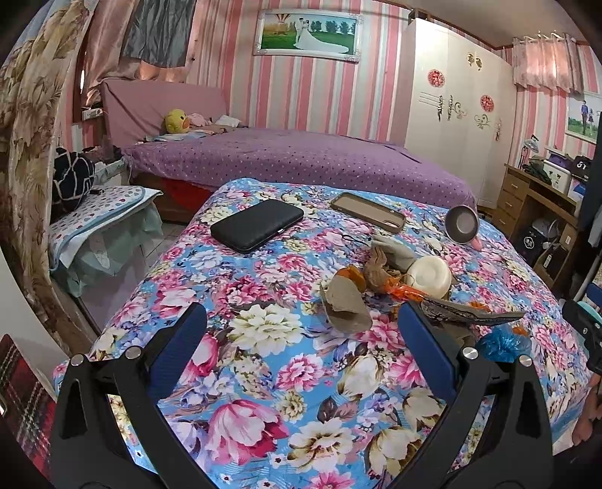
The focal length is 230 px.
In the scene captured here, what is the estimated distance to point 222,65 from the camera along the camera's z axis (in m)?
2.286

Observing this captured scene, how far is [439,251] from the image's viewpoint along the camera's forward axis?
1.175 ft

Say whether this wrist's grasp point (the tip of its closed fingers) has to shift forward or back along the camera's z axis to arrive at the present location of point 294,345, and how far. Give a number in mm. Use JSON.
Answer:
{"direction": "forward", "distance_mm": 53}

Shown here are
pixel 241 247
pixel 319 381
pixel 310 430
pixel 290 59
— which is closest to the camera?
pixel 310 430

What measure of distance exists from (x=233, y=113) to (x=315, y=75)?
1.169m

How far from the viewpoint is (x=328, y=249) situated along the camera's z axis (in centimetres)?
33.1

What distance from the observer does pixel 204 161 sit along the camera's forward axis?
103.3cm

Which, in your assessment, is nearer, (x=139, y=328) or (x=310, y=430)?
(x=310, y=430)

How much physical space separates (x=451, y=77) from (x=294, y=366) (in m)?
2.875

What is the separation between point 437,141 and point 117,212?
2687 mm

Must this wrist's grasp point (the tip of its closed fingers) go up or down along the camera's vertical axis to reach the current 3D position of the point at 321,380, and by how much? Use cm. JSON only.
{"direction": "down", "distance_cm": 7.9}

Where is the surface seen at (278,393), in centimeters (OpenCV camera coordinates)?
(-1.7, 11.8, 15.1)

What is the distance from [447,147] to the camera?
2.038 metres

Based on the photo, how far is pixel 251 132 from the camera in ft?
6.239

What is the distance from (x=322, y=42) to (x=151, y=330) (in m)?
3.180

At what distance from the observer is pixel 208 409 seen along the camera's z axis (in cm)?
12.8

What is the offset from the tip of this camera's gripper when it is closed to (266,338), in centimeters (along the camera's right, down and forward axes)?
(-2.9, 5.1, 5.8)

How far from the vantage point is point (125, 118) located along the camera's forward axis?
104.8 cm

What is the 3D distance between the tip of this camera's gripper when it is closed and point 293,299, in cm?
11.3

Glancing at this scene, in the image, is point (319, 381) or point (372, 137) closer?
point (319, 381)

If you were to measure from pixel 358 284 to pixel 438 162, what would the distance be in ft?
8.339

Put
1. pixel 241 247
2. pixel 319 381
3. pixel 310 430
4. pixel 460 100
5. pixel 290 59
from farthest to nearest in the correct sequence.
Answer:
pixel 290 59 → pixel 460 100 → pixel 241 247 → pixel 319 381 → pixel 310 430

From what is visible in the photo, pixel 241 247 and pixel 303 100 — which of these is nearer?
pixel 241 247

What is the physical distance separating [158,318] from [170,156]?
1.150m

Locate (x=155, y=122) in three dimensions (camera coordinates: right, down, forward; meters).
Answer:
(-1.117, -0.903, 1.367)

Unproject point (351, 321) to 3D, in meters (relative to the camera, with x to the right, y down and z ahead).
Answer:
(0.046, 0.073, 0.198)

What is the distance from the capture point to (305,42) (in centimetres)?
210.1
